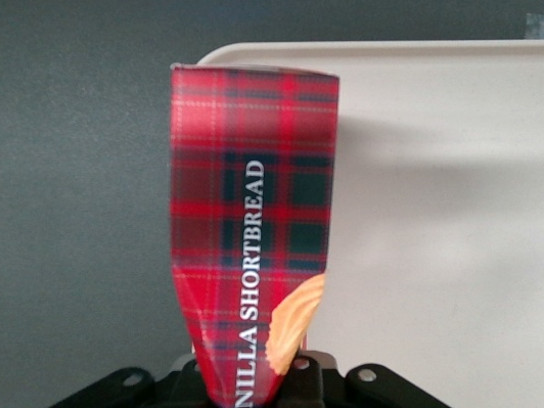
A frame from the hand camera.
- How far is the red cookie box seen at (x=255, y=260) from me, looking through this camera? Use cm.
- 9.1 cm from the camera.
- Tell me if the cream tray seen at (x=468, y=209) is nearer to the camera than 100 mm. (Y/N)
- N
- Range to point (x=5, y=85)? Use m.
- 0.205 m, roughly.
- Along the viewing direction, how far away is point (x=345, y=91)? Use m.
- Its depth is about 0.202 m.
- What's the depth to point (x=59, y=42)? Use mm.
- About 202 mm.
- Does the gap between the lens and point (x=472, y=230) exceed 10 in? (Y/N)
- N
